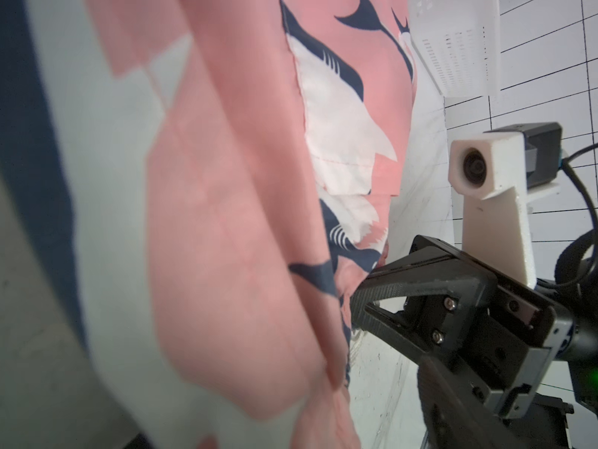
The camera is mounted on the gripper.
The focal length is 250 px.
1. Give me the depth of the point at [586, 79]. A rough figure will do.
48 centimeters
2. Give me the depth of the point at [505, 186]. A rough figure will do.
11 centimeters
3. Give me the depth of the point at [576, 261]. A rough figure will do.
15 centimeters
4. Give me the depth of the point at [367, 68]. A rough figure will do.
13 centimeters
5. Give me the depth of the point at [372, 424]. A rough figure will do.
21 centimeters
